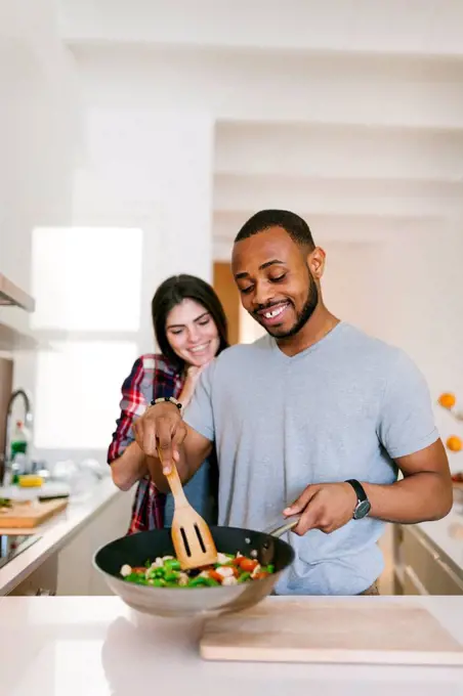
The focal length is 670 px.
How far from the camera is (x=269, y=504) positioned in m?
1.21

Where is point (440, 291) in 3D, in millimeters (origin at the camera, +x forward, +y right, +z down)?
(4359, 1354, -367)

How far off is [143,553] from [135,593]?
0.78 ft

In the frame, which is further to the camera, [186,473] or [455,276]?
[455,276]

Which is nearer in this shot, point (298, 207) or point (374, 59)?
point (374, 59)

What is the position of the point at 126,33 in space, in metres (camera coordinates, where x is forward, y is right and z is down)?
(2.46, -0.38, -1.15)

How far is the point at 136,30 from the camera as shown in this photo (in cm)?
246

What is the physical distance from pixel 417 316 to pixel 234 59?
245 centimetres

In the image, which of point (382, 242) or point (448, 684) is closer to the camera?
point (448, 684)

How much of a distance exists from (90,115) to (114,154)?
0.20 m

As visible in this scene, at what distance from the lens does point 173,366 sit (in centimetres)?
166

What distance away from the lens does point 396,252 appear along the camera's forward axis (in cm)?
471

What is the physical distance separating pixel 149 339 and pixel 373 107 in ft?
4.58

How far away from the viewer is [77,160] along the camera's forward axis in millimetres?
2842

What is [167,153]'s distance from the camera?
2.88 metres

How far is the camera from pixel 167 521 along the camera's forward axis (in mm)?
1574

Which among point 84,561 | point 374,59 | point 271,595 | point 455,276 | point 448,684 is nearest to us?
point 448,684

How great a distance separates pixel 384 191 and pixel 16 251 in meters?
2.64

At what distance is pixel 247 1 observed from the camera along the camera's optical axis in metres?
2.41

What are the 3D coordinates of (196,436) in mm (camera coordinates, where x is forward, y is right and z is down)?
(1307, -68, 172)

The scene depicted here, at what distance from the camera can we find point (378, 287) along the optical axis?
4793 millimetres

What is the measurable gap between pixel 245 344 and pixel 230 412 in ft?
0.51

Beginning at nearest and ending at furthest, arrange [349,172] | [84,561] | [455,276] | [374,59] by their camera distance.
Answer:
[84,561], [374,59], [349,172], [455,276]
